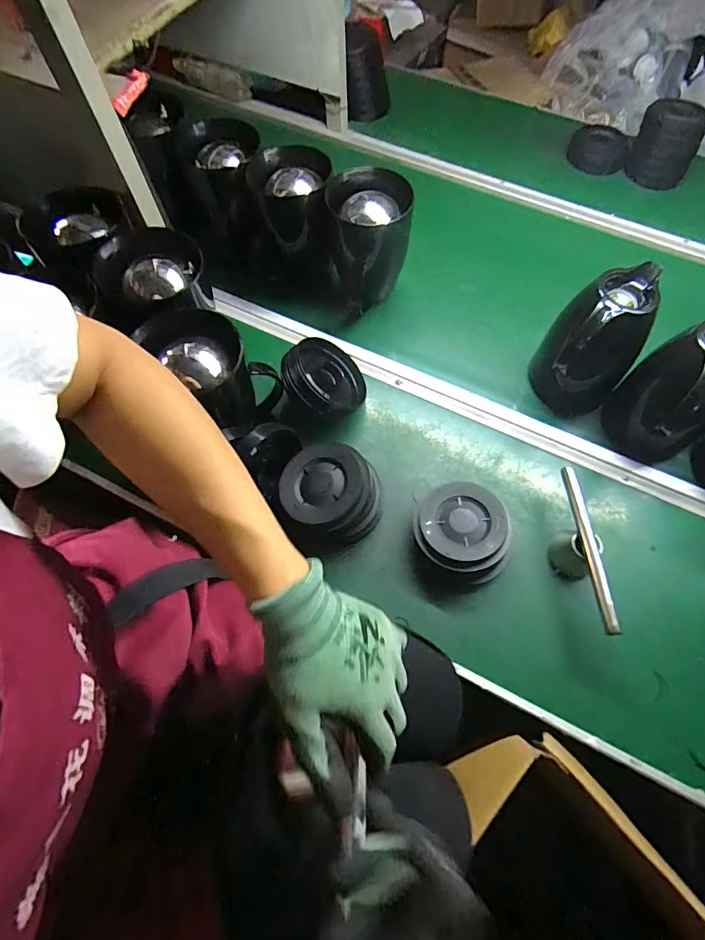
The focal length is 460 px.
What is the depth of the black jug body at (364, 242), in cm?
74.2
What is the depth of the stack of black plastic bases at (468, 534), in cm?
59.5
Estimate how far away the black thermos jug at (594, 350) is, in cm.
66.3
